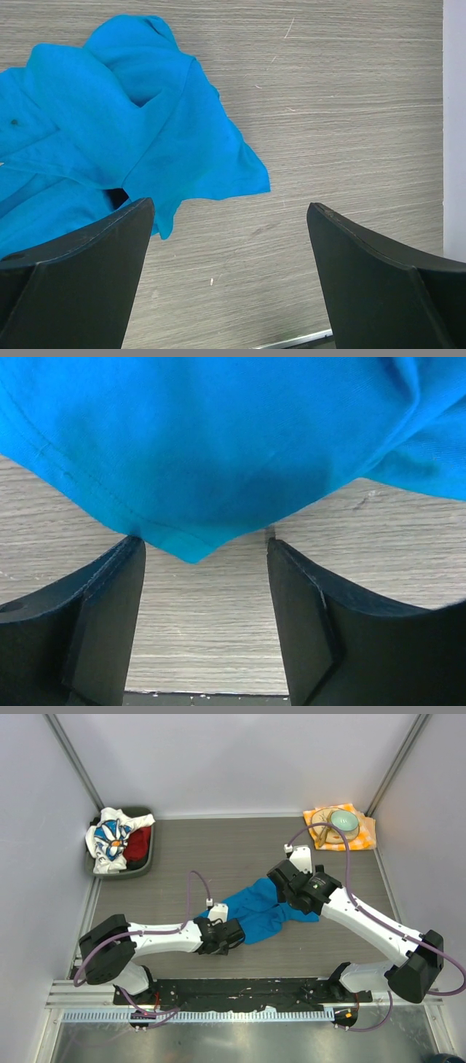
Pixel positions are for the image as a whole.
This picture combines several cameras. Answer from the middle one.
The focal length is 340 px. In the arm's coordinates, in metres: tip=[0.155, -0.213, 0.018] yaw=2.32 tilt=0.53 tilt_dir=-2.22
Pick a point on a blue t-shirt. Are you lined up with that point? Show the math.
Blue t-shirt: at (194, 412)
Spot straight below the gripper: (204, 548)
Offset right in the image ≈ -0.002 m
Offset up in the image ≈ 0.059 m
Image right, in the arm's axes = (cos(yaw), sin(yaw)) = (cos(2.32), sin(2.32)) = (-0.681, 0.732)
Image up, in the arm's axes = (-sin(yaw), cos(yaw)) = (-0.732, -0.681)
Move = offset right × image right + offset up × image up = -0.002 × (-0.681, 0.732) + 0.059 × (-0.732, -0.681) = (-0.042, -0.042) m
New position = tip + move = (0.155, -0.213) + (-0.042, -0.042) = (0.113, -0.255) m
Length of the move = √((-0.042)² + (-0.042)²) = 0.059 m
Lined up (within 0.02 m)? 0.059 ≥ 0.02, so no
